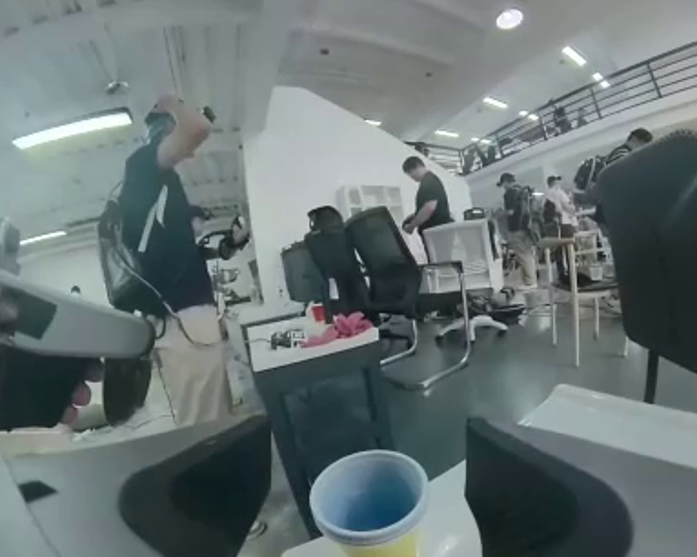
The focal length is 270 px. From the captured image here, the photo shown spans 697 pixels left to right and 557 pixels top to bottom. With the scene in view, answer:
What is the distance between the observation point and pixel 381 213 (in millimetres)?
1310

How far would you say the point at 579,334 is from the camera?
4.775 ft

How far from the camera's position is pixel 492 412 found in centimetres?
101.9

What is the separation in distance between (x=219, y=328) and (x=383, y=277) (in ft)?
3.077

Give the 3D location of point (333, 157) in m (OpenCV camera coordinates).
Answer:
(-0.217, -1.680, 3.647)

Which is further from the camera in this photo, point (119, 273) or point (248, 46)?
point (248, 46)

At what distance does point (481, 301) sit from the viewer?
238.4 centimetres

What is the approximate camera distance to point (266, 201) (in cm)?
310.4

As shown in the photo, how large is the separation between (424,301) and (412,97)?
703.5cm

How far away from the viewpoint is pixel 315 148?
11.601 ft

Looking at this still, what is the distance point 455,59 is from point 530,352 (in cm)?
675.0

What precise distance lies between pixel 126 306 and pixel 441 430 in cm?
127.5

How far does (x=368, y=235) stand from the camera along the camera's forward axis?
1.486 meters

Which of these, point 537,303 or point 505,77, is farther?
point 505,77

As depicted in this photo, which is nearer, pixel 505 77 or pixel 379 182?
pixel 379 182

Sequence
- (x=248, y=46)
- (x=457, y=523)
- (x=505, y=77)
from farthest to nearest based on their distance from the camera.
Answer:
1. (x=505, y=77)
2. (x=248, y=46)
3. (x=457, y=523)

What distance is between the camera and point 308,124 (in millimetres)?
3542

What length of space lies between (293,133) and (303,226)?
1.300 metres

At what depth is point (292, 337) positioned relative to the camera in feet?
3.741

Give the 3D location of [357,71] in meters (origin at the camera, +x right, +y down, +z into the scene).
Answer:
(0.135, -4.735, 5.452)

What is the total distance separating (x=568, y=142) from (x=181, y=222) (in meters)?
5.851

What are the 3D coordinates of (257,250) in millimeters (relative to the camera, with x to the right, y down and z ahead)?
(-1004, -311, 2970)

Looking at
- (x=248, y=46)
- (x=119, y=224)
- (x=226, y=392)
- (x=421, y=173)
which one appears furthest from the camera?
(x=421, y=173)
